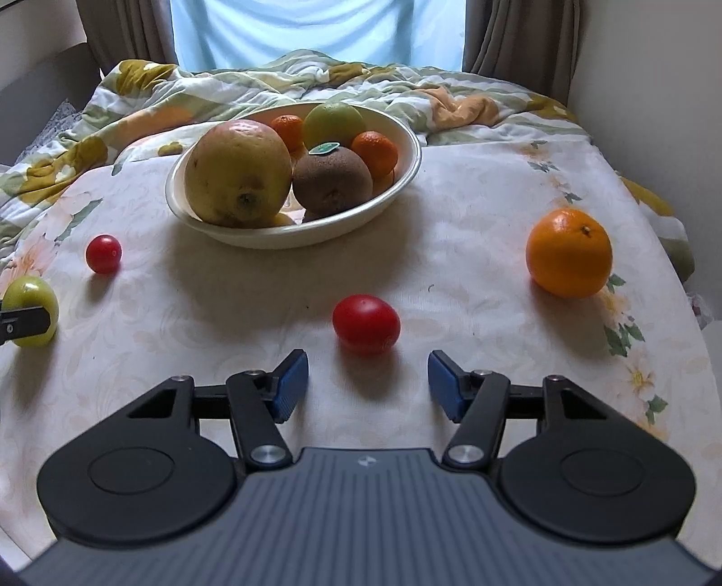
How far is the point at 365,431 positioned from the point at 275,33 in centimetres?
152.4

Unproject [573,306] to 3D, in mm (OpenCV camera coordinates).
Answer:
(129, 18, 179)

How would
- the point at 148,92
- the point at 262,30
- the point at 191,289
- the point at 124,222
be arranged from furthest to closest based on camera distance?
the point at 262,30 → the point at 148,92 → the point at 124,222 → the point at 191,289

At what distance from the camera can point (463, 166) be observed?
0.896 ft

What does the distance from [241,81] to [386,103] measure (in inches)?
15.83

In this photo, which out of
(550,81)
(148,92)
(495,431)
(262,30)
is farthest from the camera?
(262,30)

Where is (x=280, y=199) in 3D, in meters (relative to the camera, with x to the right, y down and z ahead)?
(-0.050, -0.045, 0.188)

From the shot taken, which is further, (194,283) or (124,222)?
(124,222)

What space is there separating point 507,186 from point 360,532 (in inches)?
10.73

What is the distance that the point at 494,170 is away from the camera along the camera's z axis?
27.1cm

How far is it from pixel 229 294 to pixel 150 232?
107 mm

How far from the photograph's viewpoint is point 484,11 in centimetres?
89.2

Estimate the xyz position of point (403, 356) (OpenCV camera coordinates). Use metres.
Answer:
(0.019, 0.039, 0.163)

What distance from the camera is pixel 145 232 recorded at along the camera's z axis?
0.225 meters

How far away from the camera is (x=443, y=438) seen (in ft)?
0.444

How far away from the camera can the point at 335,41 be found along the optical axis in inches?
45.15

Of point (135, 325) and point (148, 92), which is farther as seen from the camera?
point (148, 92)

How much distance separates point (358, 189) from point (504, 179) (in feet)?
0.470

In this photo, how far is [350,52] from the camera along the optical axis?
1.183m

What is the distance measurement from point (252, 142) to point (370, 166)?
90 mm

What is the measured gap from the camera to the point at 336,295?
18.6 cm

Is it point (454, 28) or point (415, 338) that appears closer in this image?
point (415, 338)

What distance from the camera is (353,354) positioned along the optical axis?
16.4 cm
